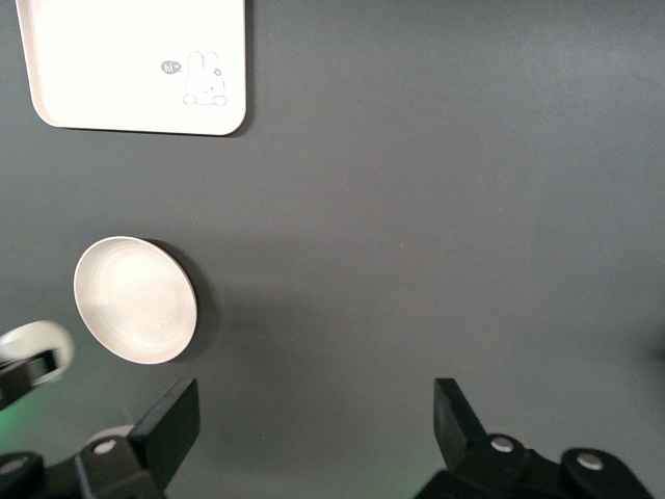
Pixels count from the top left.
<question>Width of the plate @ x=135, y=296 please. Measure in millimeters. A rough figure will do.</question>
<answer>Around 200mm, I'd say.</answer>
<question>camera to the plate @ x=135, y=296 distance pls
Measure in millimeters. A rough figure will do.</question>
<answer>I'd estimate 600mm.</answer>
